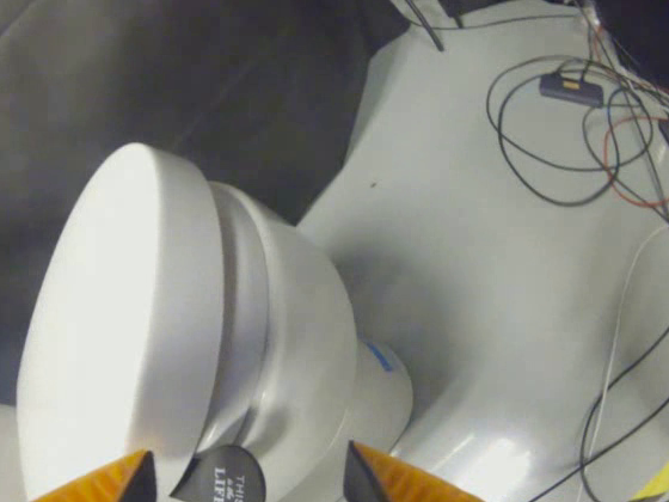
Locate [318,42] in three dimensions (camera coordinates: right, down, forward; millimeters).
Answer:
(-4, -482, 684)

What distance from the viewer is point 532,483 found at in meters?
0.38

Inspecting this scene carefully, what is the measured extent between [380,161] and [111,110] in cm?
53.5

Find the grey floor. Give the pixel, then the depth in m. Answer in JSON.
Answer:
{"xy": [466, 270], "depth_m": 0.610}

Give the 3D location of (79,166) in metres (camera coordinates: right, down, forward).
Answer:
(-0.397, -0.175, 0.525)

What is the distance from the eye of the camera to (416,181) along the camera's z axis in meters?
0.74

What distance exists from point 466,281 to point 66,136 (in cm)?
68.0

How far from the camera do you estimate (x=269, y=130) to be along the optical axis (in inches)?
28.08

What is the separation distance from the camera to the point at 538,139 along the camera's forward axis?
2.030ft

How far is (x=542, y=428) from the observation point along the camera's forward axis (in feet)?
1.36

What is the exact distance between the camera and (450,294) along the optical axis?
1.992 feet

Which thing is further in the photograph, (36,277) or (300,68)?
(300,68)

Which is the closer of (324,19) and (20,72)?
(20,72)

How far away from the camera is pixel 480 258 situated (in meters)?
0.60

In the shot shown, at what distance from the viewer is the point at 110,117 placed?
51.7cm

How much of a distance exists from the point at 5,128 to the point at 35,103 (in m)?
0.06

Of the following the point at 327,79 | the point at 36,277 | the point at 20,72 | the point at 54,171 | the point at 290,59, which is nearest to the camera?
the point at 20,72

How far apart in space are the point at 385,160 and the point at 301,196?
0.20 meters

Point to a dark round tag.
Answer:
[225, 485]

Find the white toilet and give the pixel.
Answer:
(299,343)
